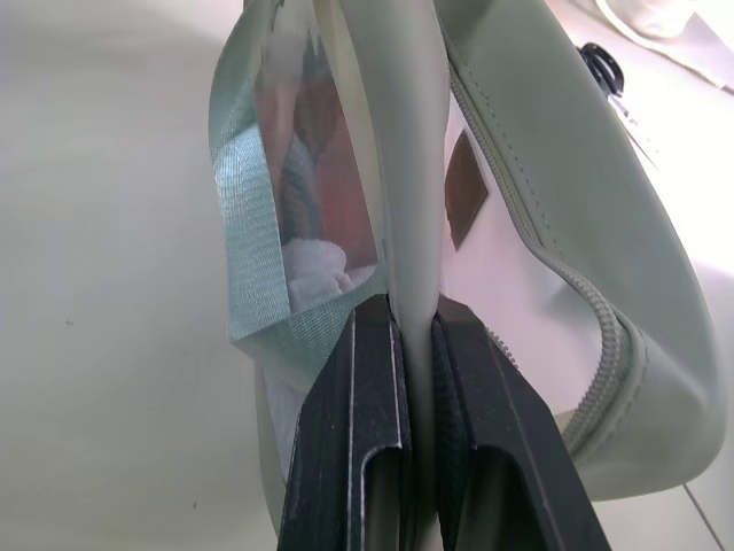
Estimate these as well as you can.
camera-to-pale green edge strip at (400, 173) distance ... 0.083 m
